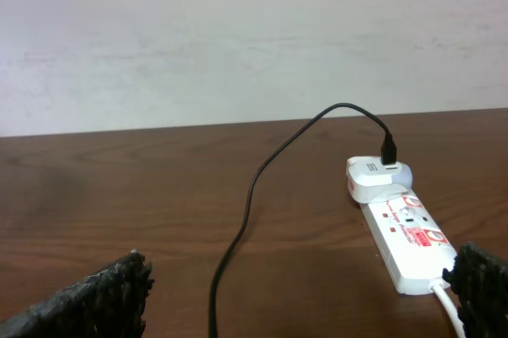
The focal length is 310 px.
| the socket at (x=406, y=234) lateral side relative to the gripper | right |
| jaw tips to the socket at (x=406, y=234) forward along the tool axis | 18 centimeters |
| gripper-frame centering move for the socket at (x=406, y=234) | 11 centimeters to the right, then 11 centimeters down |
